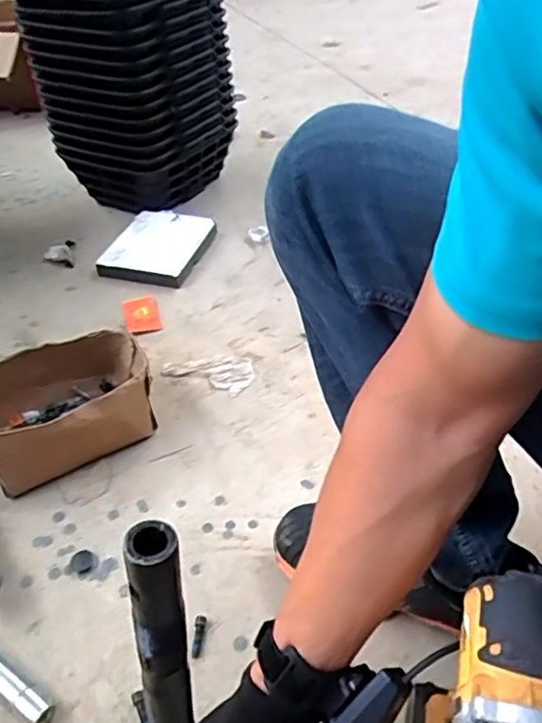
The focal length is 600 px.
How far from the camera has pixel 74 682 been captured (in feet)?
1.872

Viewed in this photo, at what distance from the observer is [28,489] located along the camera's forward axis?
2.378ft

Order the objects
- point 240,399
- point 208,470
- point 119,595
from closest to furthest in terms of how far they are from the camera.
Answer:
point 119,595 < point 208,470 < point 240,399

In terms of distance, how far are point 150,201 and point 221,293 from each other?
31.0cm

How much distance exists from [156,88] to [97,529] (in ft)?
2.491

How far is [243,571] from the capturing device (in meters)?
0.645

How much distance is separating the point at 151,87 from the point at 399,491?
0.927 meters

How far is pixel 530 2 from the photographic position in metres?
0.196

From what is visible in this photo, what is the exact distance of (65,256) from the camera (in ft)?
3.622

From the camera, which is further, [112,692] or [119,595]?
[119,595]

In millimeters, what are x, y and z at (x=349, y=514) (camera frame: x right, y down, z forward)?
(49, 93, 371)

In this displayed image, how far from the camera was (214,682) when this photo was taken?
56.1 cm

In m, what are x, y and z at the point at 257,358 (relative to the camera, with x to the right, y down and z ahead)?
(-0.019, -0.005, 0.884)

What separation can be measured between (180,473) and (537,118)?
0.607m

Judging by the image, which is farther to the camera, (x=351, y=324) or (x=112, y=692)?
(x=112, y=692)

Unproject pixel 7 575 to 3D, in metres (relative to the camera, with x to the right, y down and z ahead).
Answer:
(-0.276, 0.224, 0.648)

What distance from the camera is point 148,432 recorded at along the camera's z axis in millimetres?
777

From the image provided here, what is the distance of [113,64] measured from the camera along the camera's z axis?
99.9 cm

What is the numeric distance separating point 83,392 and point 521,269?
69.1 cm

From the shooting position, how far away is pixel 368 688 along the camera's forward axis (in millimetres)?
396

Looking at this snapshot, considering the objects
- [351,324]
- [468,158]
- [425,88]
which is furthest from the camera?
[425,88]

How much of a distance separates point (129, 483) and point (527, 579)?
497 millimetres
